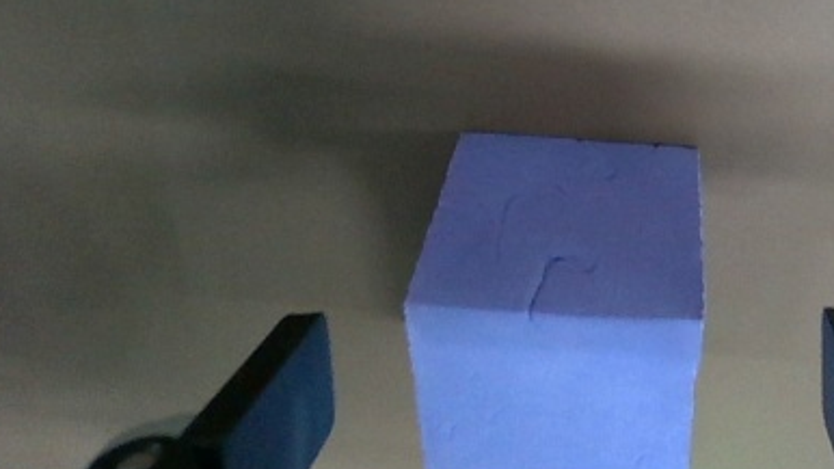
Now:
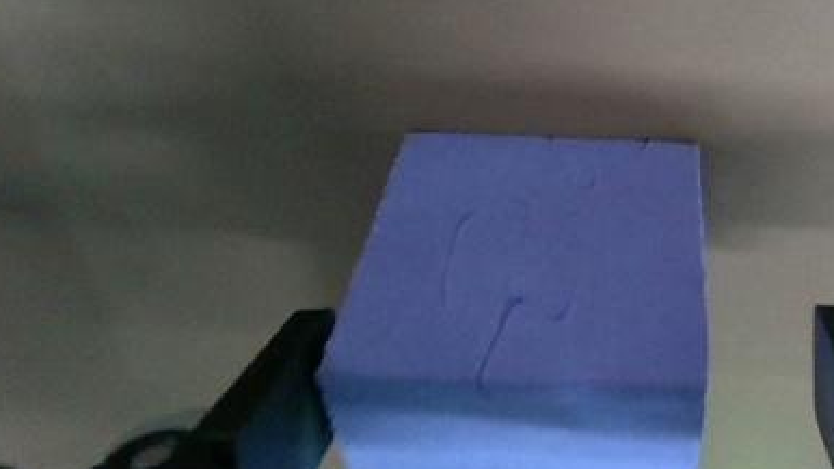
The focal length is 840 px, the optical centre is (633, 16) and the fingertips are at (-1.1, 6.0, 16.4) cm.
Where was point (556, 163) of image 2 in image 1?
[584, 159]
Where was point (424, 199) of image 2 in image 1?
[479, 183]
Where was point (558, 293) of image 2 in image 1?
[589, 254]
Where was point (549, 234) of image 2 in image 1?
[580, 203]
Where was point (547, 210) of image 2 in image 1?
[578, 194]
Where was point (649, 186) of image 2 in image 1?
[660, 180]
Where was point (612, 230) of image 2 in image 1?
[631, 202]
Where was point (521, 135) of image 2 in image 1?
[555, 137]
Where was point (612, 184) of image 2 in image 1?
[630, 177]
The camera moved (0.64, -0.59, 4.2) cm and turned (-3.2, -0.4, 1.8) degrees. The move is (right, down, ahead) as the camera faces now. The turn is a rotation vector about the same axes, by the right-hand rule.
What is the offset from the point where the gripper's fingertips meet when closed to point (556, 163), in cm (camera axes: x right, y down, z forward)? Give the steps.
Same point in image 1: (584, 159)
Lens distortion: small
With the camera's turn undone = (584, 159) rotated by (3.2, 0.4, -1.8) degrees = (594, 112)
Shift in y = 112 - 163 = -51 px
Pixels from centre = 112 - 16 = 96 px
Depth = (focal length * move down - pixels from centre * move ahead) / shift = (840 * (-0.59) - 96 * 4.2) / (-51) = (-495.6 - 403.2) / (-51) = -898.8 / (-51) = 17.6 cm
Right of the camera = (x - centre x) * depth / focal length = (556 - 633) * 17.6 / 840 = -1.6 cm
Down from the camera = (y - centre y) * depth / focal length = (163 - 16) * 17.6 / 840 = 3.1 cm
Offset = (right, down, depth) - fingertips = (-1.6, 3.1, 17.6) - (-1.1, 6.0, 16.4) = (-0.5, -2.9, 1.2) cm
If I closed now, would that point be between the fingertips? no
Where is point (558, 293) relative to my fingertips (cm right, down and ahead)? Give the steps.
Same point in image 1: (589, 254)
Lens distortion: small
With the camera's turn undone = (589, 254) rotated by (3.2, 0.4, -1.8) degrees = (602, 205)
Shift in y = 205 - 293 = -88 px
Pixels from centre = 205 - 16 = 189 px
Depth = (focal length * move down - pixels from centre * move ahead) / shift = (840 * (-0.59) - 189 * 4.2) / (-88) = (-495.6 - 793.8) / (-88) = -1289.4 / (-88) = 14.7 cm
Right of the camera = (x - centre x) * depth / focal length = (558 - 633) * 14.7 / 840 = -1.3 cm
Down from the camera = (y - centre y) * depth / focal length = (293 - 16) * 14.7 / 840 = 4.8 cm
Offset = (right, down, depth) - fingertips = (-1.3, 4.8, 14.7) - (-1.1, 6.0, 16.4) = (-0.2, -1.2, -1.7) cm
If I closed now, would that point be between the fingertips? maybe
